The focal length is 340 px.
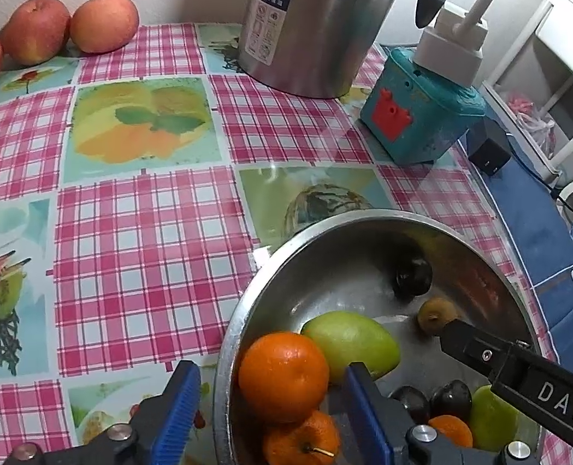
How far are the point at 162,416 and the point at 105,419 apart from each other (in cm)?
9.1

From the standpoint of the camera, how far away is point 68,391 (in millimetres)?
130

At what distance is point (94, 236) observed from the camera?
0.177 meters

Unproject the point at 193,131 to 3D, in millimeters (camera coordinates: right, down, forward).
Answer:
(-68, -78, 238)

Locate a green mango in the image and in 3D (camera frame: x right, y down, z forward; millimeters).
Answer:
[352, 345], at (32, 52, 150)

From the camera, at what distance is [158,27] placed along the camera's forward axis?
0.321m

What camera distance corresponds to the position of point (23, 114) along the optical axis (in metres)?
0.208

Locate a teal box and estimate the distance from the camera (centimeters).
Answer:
(420, 119), 24.1 centimeters

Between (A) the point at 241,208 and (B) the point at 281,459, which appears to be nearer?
(B) the point at 281,459

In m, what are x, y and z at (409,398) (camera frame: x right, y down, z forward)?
(0.068, 0.087, 0.156)

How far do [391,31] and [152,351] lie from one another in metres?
0.514

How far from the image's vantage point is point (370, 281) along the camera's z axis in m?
0.211

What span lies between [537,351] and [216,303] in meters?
0.232

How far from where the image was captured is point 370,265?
21.2cm

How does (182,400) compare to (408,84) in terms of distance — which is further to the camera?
(408,84)

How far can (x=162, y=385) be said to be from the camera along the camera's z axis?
0.147 meters

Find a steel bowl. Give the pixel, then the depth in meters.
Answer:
(349, 234), 0.194 meters

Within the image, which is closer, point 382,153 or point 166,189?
point 166,189

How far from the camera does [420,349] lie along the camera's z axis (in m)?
0.198

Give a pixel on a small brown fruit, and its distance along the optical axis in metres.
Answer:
(436, 314), 0.195 metres

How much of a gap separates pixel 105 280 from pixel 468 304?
9.61 inches

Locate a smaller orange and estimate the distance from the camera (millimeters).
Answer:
(302, 447), 125 millimeters
